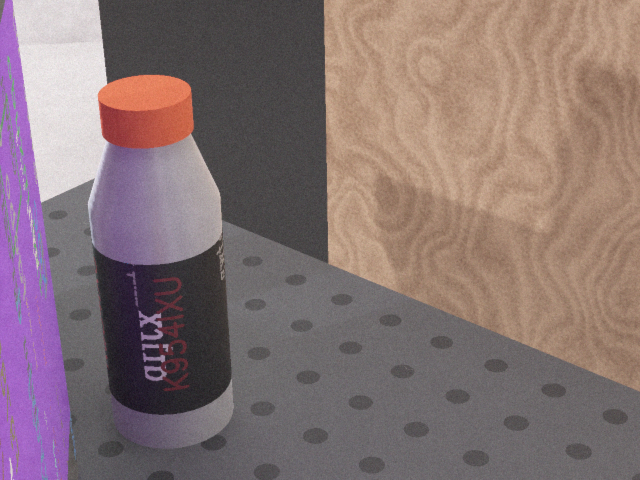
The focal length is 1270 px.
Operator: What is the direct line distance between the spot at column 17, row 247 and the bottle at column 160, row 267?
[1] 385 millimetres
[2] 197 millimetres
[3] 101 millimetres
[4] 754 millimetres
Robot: [3]
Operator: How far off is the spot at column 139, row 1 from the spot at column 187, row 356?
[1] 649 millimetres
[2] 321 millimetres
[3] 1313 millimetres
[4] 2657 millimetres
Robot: [3]
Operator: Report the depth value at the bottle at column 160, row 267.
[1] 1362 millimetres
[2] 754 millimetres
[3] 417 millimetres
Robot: [3]
